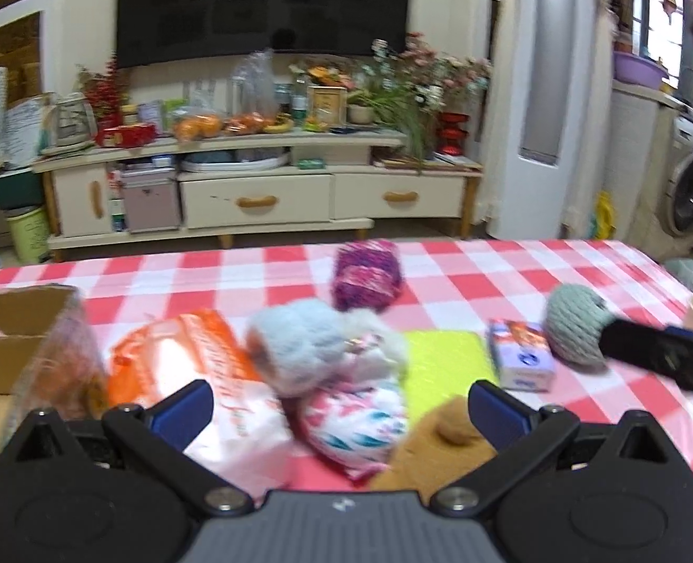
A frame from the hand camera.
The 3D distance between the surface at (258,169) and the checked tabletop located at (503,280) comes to 103.3cm.
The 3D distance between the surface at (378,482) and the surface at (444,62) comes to 159.5cm.
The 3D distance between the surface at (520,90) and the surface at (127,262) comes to 138.6cm.
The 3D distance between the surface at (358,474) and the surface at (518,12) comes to 154.2cm.
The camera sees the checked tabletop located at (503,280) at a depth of 44.8cm.
